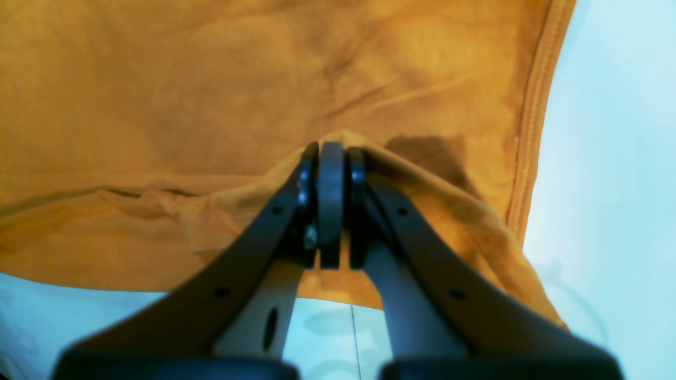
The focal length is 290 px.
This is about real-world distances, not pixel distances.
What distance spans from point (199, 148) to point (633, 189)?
0.244 meters

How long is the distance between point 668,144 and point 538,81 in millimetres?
70

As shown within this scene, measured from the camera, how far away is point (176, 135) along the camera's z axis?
18.7 centimetres

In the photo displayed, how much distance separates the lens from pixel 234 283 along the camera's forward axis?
2.39 inches

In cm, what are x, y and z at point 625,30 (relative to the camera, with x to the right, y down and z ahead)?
(13.0, -7.3, 12.9)

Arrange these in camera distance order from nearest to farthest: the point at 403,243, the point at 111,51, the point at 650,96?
the point at 403,243 < the point at 650,96 < the point at 111,51

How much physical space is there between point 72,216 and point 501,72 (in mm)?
310

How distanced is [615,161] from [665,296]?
3.33 inches

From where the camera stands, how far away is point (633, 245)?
0.152 m

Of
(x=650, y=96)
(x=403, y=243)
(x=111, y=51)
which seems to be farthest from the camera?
(x=111, y=51)

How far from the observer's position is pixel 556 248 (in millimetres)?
160

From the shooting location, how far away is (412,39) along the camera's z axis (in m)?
0.144

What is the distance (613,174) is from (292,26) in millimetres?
183

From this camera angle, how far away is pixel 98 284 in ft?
0.769

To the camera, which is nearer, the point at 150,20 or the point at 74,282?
the point at 150,20

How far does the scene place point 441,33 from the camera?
0.141m

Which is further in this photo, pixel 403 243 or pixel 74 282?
pixel 74 282

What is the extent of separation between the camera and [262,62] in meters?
0.163

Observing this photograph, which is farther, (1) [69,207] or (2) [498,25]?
(1) [69,207]

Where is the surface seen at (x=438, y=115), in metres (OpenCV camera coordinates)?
(0.052, -0.039, 0.150)

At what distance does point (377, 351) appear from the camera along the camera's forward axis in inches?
7.96

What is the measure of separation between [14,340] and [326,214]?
428mm

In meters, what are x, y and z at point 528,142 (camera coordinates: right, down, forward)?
(0.097, -0.025, 0.147)
